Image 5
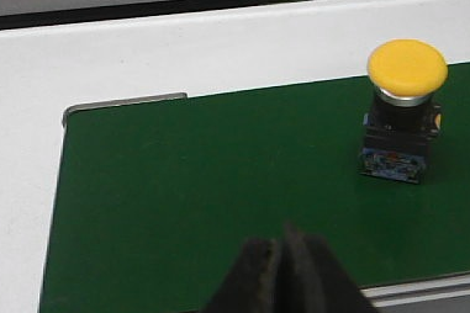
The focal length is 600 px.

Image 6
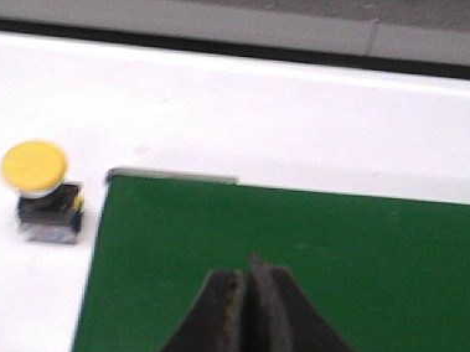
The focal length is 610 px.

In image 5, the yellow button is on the right.
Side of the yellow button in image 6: left.
